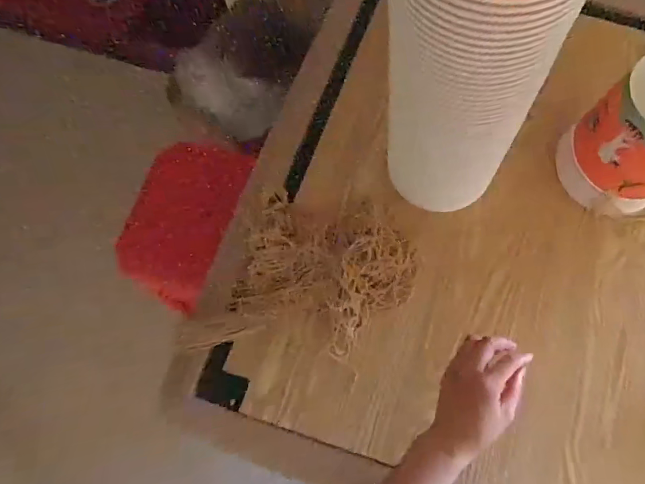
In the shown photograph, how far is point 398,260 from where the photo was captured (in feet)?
2.01

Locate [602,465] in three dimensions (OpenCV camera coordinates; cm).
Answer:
(36.0, 29.0, 51.3)

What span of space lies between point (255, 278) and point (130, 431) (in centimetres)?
22.7

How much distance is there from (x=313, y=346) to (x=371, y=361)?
0.08 meters

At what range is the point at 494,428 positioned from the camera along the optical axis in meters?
0.41

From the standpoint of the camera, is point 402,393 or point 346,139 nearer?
point 402,393

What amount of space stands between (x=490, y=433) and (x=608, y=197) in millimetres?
408

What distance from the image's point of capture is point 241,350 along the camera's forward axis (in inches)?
24.53

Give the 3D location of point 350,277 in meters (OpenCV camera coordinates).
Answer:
(0.040, 0.049, 0.602)

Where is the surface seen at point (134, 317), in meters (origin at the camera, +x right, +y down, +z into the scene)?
(-0.218, 0.090, 0.571)

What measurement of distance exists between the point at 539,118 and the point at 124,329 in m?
0.61

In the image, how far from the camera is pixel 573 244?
586mm

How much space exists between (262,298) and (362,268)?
0.14m

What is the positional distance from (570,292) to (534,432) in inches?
7.80

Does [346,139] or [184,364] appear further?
[346,139]

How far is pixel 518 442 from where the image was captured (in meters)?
0.54

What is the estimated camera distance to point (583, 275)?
22.80 inches

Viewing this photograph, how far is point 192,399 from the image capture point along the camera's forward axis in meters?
0.60

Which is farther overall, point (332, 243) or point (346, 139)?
point (346, 139)

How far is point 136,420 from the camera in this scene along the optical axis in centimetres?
56.8

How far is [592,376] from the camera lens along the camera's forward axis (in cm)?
54.5
